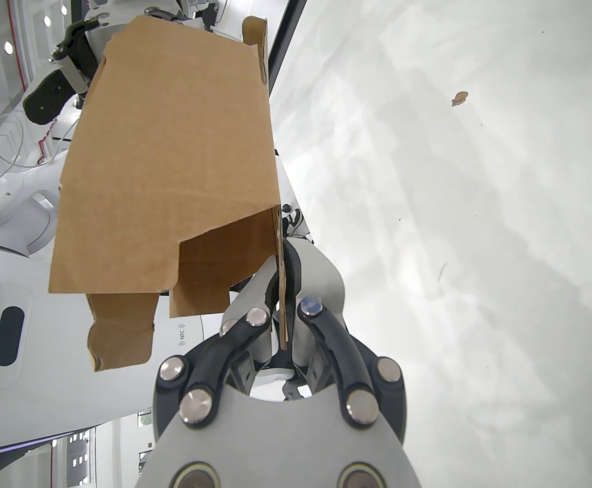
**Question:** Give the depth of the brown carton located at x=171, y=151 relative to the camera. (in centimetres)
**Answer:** 9.6cm

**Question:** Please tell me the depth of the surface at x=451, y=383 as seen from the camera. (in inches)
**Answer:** 7.5in

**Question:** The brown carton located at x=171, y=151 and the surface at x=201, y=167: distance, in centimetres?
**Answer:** 1.4cm

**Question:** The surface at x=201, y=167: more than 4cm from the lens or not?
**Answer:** Yes

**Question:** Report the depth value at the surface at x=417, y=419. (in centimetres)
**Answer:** 21.5cm

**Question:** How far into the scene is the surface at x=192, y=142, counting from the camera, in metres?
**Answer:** 0.100m

